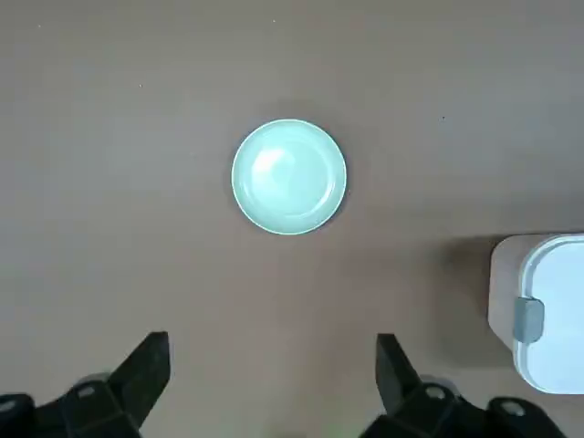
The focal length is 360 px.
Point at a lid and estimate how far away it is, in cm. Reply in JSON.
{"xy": [548, 351], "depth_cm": 51.0}
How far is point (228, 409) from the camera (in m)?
0.708
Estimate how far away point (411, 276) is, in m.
0.658
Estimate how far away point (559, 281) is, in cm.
49.5
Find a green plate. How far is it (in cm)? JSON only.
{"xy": [288, 172], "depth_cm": 63.2}
